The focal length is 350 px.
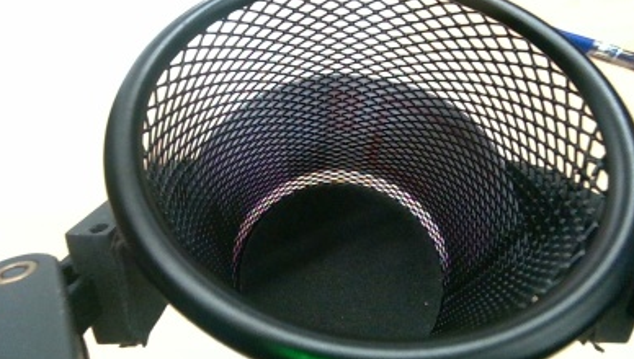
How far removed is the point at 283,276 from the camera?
0.136 m

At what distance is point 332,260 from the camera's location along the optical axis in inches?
5.51

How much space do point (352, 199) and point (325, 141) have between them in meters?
0.030

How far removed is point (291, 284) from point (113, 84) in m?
0.229

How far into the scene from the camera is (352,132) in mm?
142

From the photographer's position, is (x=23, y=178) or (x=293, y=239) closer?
(x=293, y=239)

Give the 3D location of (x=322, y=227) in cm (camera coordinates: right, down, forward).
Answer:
(0.3, 2.0, 14.9)

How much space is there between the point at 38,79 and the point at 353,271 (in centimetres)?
29.0

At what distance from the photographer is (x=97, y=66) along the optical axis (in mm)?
285

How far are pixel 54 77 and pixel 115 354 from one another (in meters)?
0.229

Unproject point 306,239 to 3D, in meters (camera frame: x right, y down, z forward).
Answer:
(-0.004, 0.025, 0.146)

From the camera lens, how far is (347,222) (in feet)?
0.494

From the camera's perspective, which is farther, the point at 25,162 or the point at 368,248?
the point at 25,162

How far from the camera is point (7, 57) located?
11.50 inches

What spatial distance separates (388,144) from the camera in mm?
142

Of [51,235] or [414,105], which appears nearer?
[414,105]

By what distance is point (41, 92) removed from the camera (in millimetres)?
264

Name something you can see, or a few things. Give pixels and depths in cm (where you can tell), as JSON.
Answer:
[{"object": "black mesh cup", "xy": [371, 190]}, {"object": "pen", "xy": [616, 54], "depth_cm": 28.8}]
